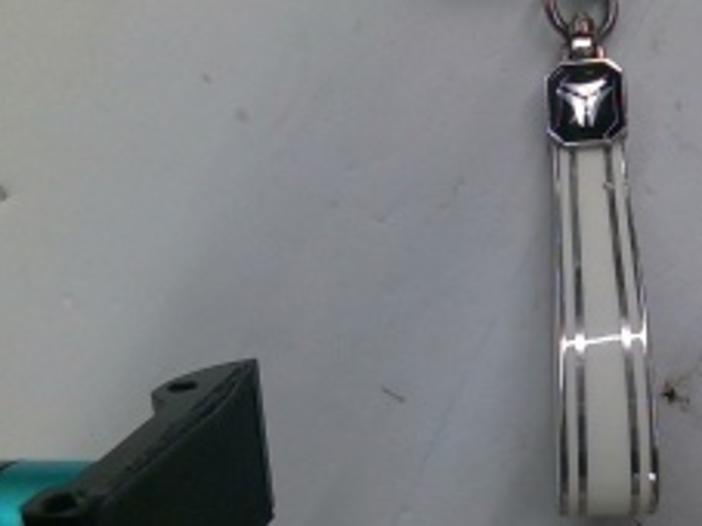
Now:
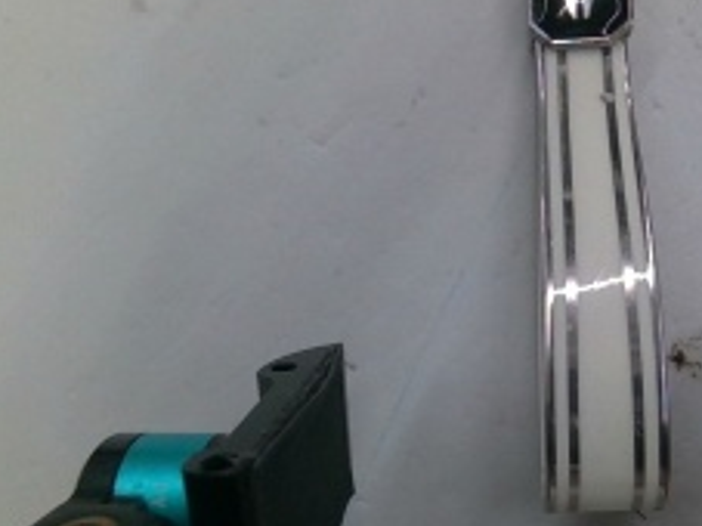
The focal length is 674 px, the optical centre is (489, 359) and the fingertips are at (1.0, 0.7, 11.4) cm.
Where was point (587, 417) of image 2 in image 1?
[592, 442]
